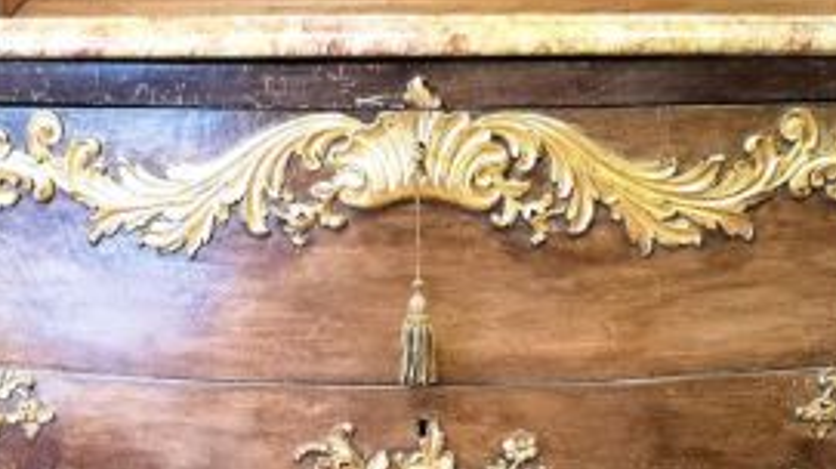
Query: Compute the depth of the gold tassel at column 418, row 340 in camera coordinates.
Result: Somewhere near 80.4 in.
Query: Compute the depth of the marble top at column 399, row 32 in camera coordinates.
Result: Somewhere near 77.2 in.
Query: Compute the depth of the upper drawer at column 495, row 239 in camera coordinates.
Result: Somewhere near 80.3 in.
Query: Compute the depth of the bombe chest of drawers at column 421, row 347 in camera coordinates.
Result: Somewhere near 80.4 in.
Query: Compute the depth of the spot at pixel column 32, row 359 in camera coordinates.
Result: Somewhere near 82.5 in.
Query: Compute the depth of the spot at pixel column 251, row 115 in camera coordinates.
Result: Somewhere near 79.3 in.
